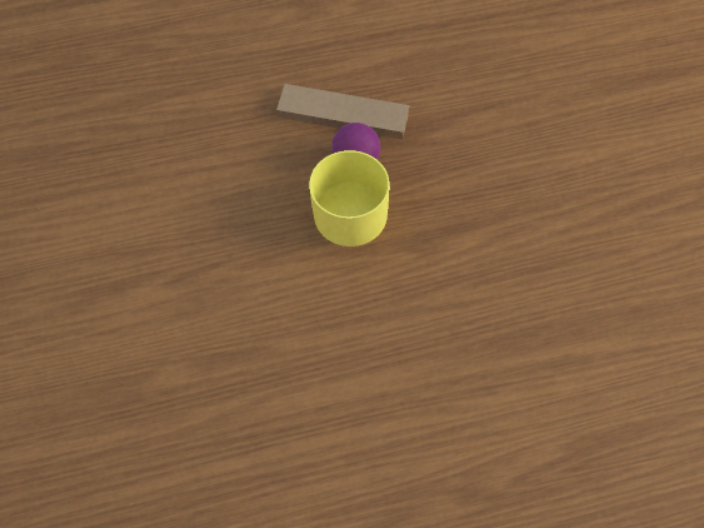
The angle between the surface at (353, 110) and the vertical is 90 deg.
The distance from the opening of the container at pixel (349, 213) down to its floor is 0.04 m.
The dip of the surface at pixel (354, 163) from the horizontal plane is 89 deg.
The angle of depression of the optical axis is 62 deg.
